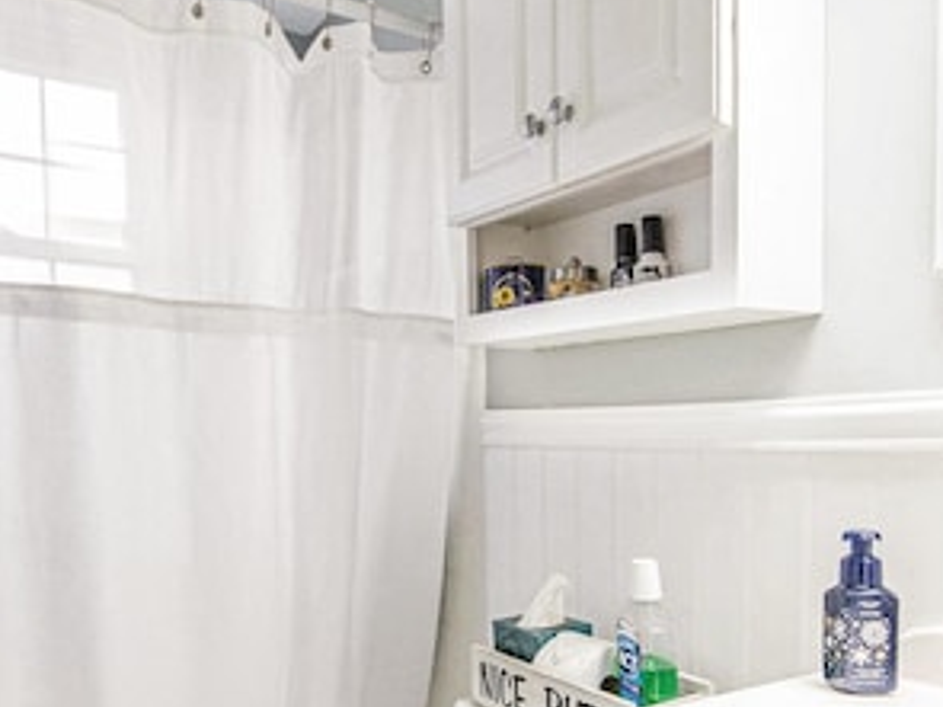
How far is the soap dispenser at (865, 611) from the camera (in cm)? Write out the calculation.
Opposite edges: (860, 528), (860, 695)
Physical span ≈ 18.0 cm
Apparent span = 695 - 528 = 167 px
Focal length ≈ 900 px
Depth = focal length * physical span / apparent span = 900 * 18.0 / 167 = 97.0 cm
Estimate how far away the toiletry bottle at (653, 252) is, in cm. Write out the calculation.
Opposite edges: (653, 214), (653, 280)
Physical span ≈ 9.6 cm
Apparent span = 280 - 214 = 66 px
Depth = focal length * physical span / apparent span = 900 * 9.6 / 66 = 130.9 cm
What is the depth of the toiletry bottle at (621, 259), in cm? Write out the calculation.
Opposite edges: (627, 222), (622, 287)
Physical span ≈ 9.6 cm
Apparent span = sqrt((627 - 622)^2 + (287 - 222)^2) = 65 px
Depth = focal length * physical span / apparent span = 900 * 9.6 / 65 = 132.9 cm
